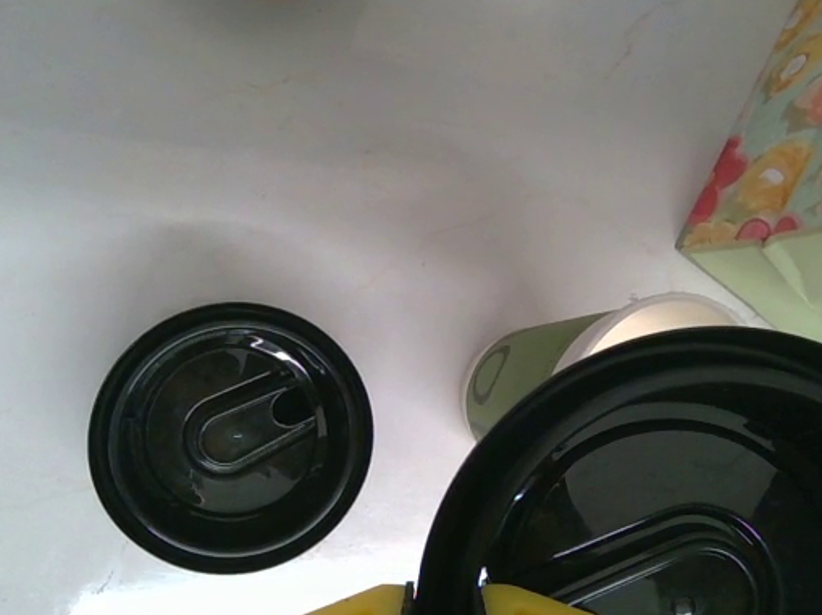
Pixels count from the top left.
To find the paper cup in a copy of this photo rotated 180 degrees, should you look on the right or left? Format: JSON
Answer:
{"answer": "left"}
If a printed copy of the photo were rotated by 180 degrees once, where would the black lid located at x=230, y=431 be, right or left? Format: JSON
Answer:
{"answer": "right"}
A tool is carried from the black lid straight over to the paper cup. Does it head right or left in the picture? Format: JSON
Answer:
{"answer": "right"}
